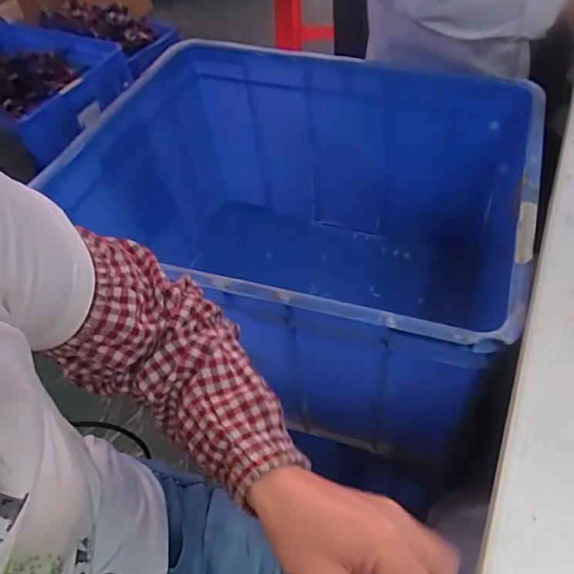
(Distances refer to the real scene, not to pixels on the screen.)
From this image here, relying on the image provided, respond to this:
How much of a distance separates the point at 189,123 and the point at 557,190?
618 millimetres

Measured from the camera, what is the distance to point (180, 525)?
1.379 feet

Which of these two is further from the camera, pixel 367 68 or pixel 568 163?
pixel 367 68

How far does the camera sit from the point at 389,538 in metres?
0.251

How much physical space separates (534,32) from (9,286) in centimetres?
70.6

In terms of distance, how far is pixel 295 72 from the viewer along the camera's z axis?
2.531ft

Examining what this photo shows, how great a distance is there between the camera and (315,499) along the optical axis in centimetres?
27.5

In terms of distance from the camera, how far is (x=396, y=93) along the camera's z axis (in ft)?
2.441

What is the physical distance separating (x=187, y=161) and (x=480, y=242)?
54.2cm

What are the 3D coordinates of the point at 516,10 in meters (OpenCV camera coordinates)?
(0.304, -0.363, 0.635)

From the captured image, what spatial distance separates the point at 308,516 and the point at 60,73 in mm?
1664

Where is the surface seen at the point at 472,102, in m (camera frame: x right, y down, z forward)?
(0.277, -0.272, 0.711)

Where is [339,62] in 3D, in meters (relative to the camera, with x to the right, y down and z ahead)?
(0.081, -0.334, 0.740)

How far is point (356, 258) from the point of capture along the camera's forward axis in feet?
3.182

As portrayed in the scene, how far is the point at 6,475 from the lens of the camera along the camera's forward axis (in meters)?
0.238

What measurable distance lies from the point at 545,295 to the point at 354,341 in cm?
19.1

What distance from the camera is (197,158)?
2.970ft

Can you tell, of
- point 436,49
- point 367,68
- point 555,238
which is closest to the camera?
point 555,238

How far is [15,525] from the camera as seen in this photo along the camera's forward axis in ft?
0.784

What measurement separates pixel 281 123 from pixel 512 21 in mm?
395

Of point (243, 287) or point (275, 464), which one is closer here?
point (275, 464)

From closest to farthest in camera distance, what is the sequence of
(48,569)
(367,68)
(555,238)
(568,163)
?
1. (48,569)
2. (555,238)
3. (568,163)
4. (367,68)

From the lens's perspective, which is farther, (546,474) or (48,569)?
(546,474)
